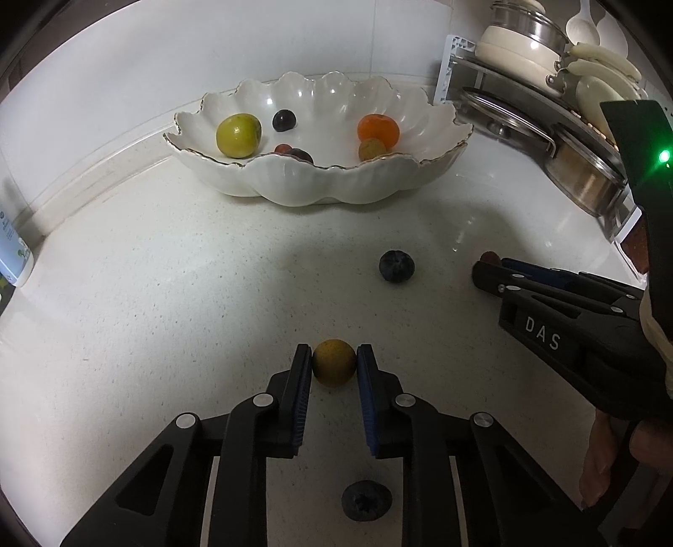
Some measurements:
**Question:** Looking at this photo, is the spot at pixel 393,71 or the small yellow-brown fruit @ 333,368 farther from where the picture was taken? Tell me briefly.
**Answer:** The spot at pixel 393,71, I'd say.

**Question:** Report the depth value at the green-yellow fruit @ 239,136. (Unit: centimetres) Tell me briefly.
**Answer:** Roughly 20.4cm.

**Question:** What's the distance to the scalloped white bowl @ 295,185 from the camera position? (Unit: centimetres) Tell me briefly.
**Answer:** Roughly 14.0cm.

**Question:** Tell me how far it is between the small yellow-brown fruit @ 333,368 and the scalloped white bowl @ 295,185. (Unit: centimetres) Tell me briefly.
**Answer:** Approximately 10.1cm.

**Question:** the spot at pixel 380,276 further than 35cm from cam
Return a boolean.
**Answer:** false

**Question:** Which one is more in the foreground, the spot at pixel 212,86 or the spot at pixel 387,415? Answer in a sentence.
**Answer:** That would be the spot at pixel 387,415.

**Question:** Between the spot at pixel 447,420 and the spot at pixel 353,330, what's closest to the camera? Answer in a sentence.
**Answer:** I'd say the spot at pixel 447,420.

